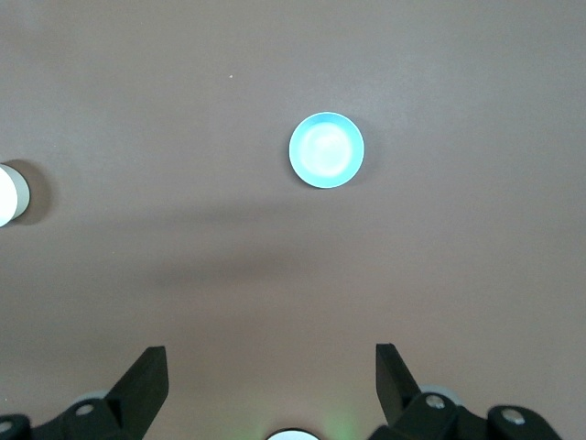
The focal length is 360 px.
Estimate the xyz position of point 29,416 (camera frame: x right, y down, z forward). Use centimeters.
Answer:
(-55.9, 41.1, 74.1)

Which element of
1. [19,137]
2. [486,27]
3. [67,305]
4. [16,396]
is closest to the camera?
[486,27]

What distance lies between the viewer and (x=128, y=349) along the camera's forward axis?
0.701 m

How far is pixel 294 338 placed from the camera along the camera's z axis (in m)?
0.682

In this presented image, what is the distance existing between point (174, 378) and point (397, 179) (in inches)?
22.92

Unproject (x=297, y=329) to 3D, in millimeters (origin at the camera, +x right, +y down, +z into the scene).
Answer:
(3, 207, 678)

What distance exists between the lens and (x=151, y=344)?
0.697 meters

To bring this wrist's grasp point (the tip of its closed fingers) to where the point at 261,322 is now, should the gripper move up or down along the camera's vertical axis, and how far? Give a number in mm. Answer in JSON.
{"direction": "down", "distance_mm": 133}

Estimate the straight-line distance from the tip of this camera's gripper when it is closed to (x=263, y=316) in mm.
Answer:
528

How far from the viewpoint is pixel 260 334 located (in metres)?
0.683

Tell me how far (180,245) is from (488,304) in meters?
0.579

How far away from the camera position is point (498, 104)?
0.579 m

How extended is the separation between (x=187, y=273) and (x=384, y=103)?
1.522 feet

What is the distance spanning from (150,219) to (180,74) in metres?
0.259

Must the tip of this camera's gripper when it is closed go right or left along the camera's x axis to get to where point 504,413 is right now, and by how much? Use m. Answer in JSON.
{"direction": "right", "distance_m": 0.068}

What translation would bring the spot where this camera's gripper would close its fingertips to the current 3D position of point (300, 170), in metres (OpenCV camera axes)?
(0.020, -0.147, 0.438)

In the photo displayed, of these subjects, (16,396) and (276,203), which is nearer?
(276,203)

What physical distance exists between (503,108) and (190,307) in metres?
0.654

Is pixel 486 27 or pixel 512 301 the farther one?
pixel 512 301

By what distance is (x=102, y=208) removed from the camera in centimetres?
64.4

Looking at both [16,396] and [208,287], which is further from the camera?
[16,396]

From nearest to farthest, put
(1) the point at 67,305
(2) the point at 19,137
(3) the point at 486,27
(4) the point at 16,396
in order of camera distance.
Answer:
(3) the point at 486,27 → (2) the point at 19,137 → (1) the point at 67,305 → (4) the point at 16,396

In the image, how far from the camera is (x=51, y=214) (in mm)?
649

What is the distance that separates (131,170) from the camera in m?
0.627

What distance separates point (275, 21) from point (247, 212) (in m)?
0.317

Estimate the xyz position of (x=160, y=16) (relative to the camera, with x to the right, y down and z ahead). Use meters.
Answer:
(-0.220, -0.334, 0.573)

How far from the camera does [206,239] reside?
649 millimetres
